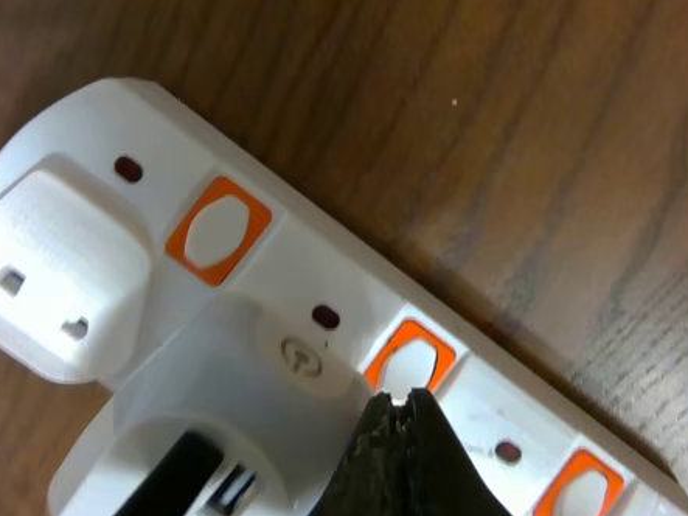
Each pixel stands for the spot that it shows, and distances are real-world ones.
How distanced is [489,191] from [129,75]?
9.6cm

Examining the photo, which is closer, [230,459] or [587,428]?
[230,459]

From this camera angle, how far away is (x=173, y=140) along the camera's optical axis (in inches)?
4.57

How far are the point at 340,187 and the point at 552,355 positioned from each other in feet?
0.236

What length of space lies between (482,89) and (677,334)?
8.0 cm

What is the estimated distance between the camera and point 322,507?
62 millimetres

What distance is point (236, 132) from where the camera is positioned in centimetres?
13.1

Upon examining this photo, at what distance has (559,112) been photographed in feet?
0.373

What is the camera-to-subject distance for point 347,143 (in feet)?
0.413

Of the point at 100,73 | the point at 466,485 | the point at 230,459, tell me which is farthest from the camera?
the point at 100,73

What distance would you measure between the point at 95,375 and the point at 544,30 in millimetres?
135

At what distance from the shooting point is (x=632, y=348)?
127 millimetres

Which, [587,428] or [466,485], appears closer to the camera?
[466,485]

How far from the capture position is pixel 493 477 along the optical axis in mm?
118

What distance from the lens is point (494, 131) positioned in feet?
0.387

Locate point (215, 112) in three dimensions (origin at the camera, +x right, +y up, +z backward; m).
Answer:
(-0.032, 0.037, -0.130)

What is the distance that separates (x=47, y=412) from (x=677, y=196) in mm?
196

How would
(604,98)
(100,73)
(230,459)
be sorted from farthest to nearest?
1. (100,73)
2. (604,98)
3. (230,459)

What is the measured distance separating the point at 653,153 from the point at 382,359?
8.0 centimetres

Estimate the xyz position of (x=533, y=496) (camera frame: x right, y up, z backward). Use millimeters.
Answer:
(45, -57, -117)

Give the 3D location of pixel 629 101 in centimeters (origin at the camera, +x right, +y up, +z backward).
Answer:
(6.6, 3.6, -11.0)

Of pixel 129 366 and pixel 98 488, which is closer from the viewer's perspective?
pixel 98 488

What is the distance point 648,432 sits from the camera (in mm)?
133
